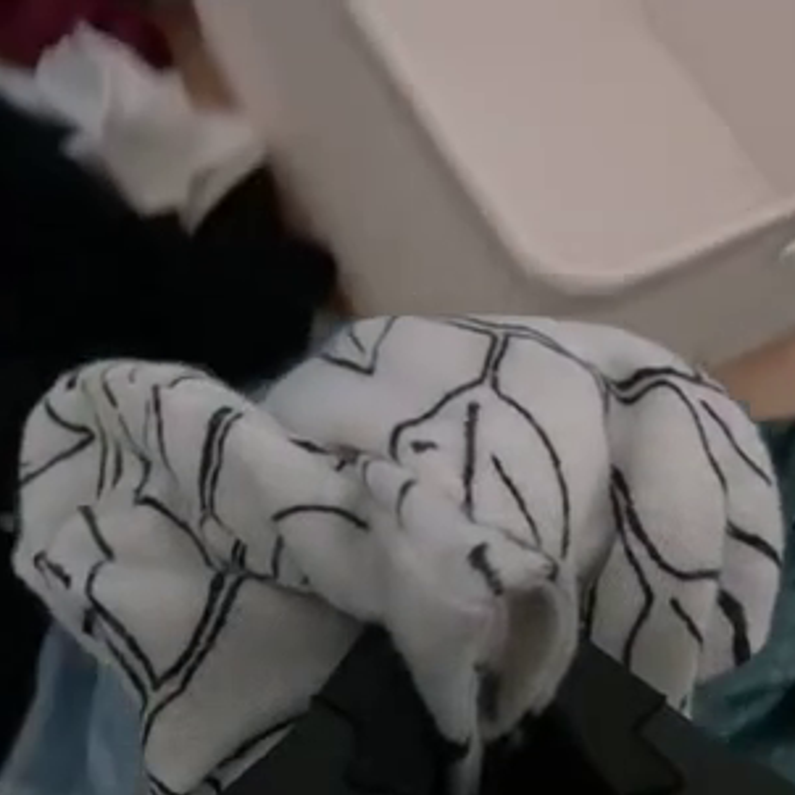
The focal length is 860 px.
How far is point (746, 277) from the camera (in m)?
0.294
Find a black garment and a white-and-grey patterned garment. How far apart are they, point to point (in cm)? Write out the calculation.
Black garment: at (11, 280), depth ≈ 33.0 cm
White-and-grey patterned garment: at (485, 488), depth ≈ 9.6 cm
Offset across the image ≈ 17.3 cm
Depth offset = 33.0 - 9.6 = 23.4 cm
Straight-line distance = √(offset across the image² + depth offset²) = √(17.3² + 23.4²) = 29.1 cm
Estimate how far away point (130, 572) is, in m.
0.111
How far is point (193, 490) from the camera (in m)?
0.107
